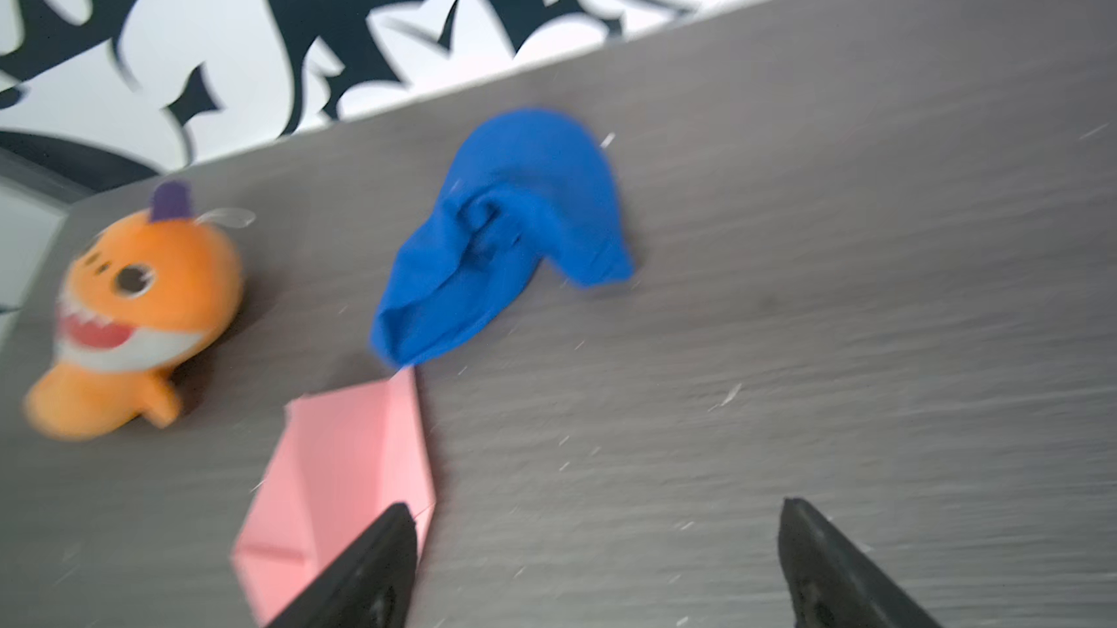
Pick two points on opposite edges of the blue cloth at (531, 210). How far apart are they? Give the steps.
Real size ≈ 16.7 cm
Edges: (392, 267), (613, 177)
Size in the image = √((613 - 392)² + (267 - 177)²) = 239 px
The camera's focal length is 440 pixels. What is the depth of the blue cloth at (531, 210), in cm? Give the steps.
Depth = focal length × real size / size in the image = 440 × 16.7 / 239 = 30.7 cm
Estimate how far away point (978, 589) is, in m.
0.199
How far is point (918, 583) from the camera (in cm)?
20.6
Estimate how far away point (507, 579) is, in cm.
25.5
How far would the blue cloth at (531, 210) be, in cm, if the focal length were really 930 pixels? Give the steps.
Depth = focal length × real size / size in the image = 930 × 16.7 / 239 = 65.0 cm
